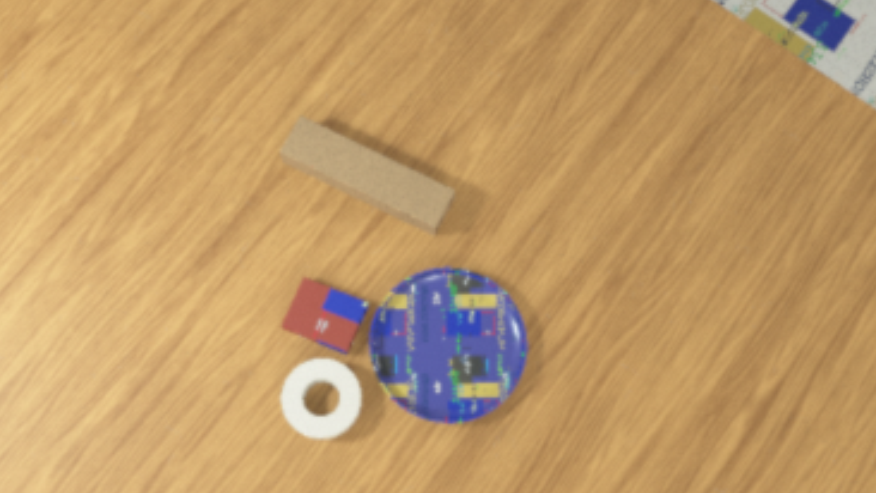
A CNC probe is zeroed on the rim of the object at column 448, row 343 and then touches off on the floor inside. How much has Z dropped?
Roughly 0.01 metres.

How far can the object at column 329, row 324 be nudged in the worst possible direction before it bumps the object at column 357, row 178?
Roughly 0.08 metres.

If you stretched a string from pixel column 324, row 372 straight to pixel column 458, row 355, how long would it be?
Roughly 0.12 metres.

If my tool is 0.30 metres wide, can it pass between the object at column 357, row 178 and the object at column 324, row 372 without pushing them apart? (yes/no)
No.

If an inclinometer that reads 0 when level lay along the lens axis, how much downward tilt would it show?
Roughly 73 deg.

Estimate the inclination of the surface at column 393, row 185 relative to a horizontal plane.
Roughly 0 deg.

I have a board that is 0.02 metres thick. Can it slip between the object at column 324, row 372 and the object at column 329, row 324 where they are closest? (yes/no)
No.

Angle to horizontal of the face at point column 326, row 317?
Roughly 0 deg.

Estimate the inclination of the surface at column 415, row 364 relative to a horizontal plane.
Roughly 0 deg.

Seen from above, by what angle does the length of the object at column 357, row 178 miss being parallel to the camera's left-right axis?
Roughly 26 deg.

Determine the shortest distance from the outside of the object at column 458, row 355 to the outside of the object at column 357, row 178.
Roughly 0.03 metres.

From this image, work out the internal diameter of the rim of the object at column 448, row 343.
Roughly 0.13 metres.

